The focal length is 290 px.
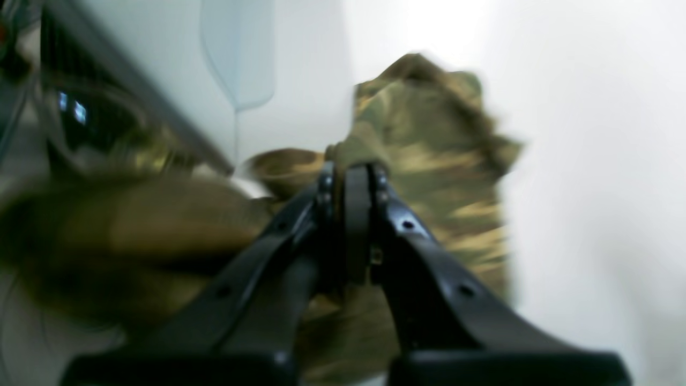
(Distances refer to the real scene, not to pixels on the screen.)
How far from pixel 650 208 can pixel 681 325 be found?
0.345 ft

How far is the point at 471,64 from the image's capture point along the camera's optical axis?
363mm

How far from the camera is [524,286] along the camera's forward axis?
0.904 feet

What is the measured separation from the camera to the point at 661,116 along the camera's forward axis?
0.992 feet

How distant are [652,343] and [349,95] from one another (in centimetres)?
38.9

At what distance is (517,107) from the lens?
1.095ft

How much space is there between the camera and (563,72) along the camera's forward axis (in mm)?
339

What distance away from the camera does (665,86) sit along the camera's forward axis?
0.31 metres

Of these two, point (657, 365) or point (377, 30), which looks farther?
point (377, 30)

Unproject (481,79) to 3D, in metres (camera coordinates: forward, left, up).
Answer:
(0.351, -0.161, 0.141)

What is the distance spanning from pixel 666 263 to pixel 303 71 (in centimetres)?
45.3

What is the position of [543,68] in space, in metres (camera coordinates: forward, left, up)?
(0.344, -0.232, 0.152)

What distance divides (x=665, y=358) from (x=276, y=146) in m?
0.43

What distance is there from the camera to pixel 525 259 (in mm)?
283

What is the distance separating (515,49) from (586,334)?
323 mm

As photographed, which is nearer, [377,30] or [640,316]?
[640,316]

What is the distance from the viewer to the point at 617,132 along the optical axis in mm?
306

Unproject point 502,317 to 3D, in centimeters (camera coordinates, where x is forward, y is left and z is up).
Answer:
(5.5, -2.9, -2.3)

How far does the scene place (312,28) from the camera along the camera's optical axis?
43.4cm

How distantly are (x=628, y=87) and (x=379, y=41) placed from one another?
29.8cm

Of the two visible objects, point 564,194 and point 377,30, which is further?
point 377,30
